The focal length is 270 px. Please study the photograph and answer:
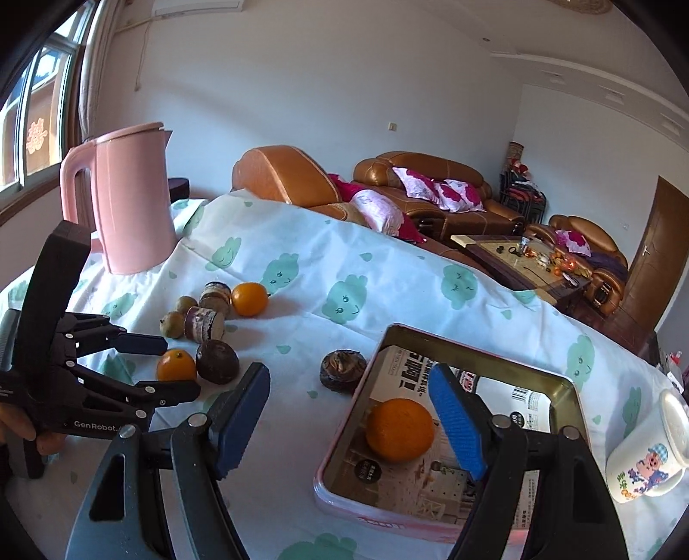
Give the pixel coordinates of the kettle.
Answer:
(125, 198)

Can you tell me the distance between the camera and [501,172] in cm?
347.5

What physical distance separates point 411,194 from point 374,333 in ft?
6.99

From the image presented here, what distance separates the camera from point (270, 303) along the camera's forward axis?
28.6cm

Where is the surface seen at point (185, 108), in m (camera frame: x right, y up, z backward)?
(-1.286, 1.495, -1.396)

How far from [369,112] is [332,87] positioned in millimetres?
473

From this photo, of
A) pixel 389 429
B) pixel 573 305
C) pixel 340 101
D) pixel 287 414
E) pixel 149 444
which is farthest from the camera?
pixel 340 101

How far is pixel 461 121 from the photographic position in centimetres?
267.0

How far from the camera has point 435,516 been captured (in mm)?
124

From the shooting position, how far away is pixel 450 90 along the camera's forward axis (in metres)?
2.34

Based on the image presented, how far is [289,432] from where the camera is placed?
17.2cm

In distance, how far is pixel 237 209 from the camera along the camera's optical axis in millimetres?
364

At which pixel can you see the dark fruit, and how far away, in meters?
(217,361), 0.187 meters

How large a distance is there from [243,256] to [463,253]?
4.796ft

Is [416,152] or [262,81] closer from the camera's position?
[262,81]

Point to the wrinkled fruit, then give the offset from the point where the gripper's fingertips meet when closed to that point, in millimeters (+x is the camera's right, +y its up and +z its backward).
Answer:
(342, 371), offset (-5, -22, -73)

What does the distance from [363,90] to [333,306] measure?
265.3cm

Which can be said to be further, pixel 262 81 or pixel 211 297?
pixel 262 81

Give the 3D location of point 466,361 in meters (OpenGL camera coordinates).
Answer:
(0.107, -0.058, -0.215)

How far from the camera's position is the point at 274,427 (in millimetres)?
173

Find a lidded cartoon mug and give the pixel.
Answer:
(646, 457)
